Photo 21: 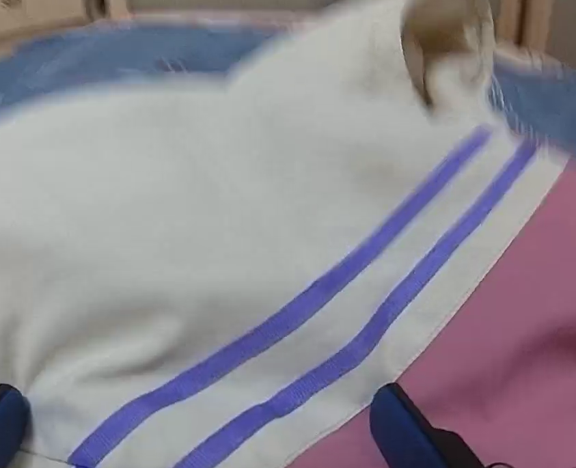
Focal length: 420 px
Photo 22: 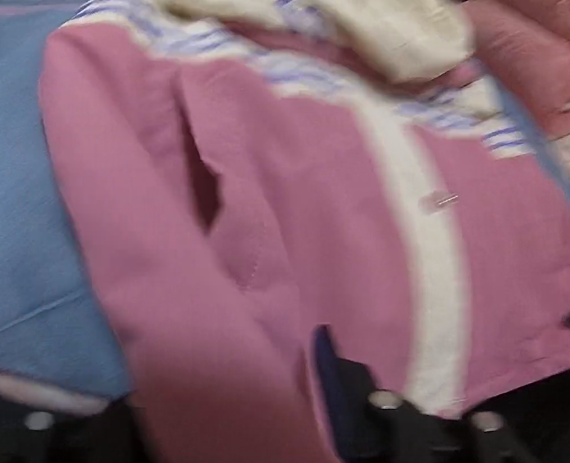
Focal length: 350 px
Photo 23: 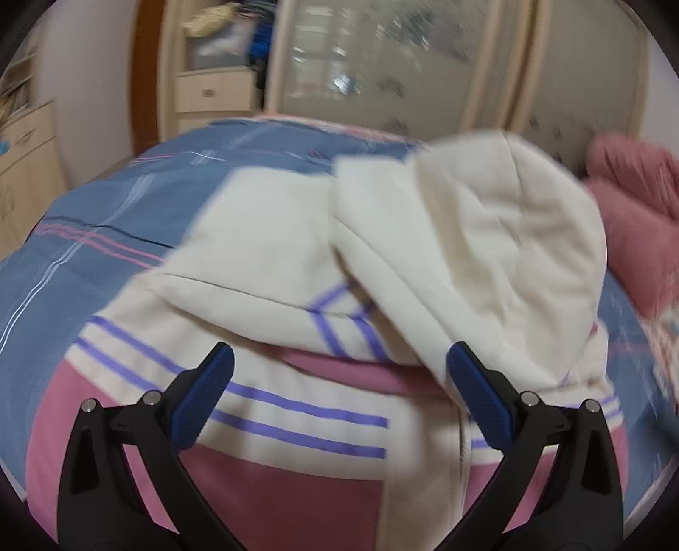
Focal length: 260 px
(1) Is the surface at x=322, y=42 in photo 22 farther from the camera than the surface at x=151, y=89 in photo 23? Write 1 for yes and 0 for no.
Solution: 0
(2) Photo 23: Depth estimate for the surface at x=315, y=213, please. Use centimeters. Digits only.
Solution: 19.6
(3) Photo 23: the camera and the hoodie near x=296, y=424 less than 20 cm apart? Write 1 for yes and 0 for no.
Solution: 1
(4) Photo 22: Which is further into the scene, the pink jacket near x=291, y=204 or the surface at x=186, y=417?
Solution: pink jacket near x=291, y=204
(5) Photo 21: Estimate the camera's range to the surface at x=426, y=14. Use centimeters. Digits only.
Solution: 36.5
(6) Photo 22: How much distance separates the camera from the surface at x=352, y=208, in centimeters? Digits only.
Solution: 20.4
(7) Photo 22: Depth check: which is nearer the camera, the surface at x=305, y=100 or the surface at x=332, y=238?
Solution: surface at x=332, y=238
